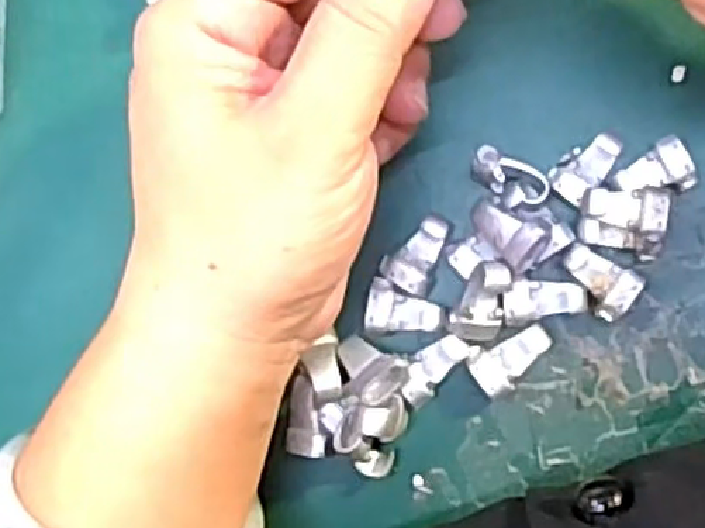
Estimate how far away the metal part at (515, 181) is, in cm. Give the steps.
Edge pixels: (471, 162), (547, 200)
True size ≈ 2.3 cm
Size in the image = √((547 - 471)² + (200 - 162)²) = 85 px
Focal length ≈ 980 px
Depth = focal length · true size / size in the image = 980 · 2.3 / 85 = 26.5 cm
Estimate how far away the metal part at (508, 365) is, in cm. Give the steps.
Edge pixels: (473, 380), (551, 339)
True size ≈ 2.4 cm
Size in the image = √((551 - 473)² + (380 - 339)²) = 88 px
Depth = focal length · true size / size in the image = 980 · 2.4 / 88 = 26.7 cm
